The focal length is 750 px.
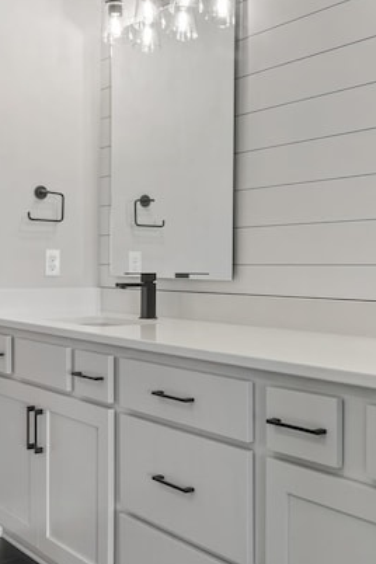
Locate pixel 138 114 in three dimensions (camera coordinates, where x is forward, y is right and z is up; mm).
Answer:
(3017, -193, 650)

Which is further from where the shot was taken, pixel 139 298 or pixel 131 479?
pixel 139 298

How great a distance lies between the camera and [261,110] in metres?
2.46

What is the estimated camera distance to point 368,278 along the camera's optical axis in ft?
6.80

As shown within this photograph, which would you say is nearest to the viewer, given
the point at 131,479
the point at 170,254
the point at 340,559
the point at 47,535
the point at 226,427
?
the point at 340,559

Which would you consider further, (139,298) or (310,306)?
(139,298)

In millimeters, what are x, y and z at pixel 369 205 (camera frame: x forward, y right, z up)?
(2077, 503, 207)

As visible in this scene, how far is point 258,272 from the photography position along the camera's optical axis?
8.05 ft

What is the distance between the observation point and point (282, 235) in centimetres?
236

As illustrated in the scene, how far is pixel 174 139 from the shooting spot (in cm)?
282

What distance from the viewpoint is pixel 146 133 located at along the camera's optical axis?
2.97m

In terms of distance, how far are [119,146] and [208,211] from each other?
26.1 inches

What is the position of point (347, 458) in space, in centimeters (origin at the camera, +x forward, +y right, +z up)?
(138, 30, -33)

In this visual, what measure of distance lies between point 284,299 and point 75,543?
995mm

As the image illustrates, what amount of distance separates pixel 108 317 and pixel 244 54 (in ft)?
3.71

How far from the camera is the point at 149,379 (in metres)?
1.92

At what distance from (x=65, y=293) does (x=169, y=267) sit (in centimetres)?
57

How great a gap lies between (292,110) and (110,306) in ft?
4.09

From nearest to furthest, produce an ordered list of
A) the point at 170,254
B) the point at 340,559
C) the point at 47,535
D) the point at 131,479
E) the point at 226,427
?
the point at 340,559, the point at 226,427, the point at 131,479, the point at 47,535, the point at 170,254

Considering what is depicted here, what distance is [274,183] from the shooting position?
2399mm

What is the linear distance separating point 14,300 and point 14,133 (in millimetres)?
670

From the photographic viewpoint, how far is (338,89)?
7.13 feet

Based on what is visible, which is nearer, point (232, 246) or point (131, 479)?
point (131, 479)
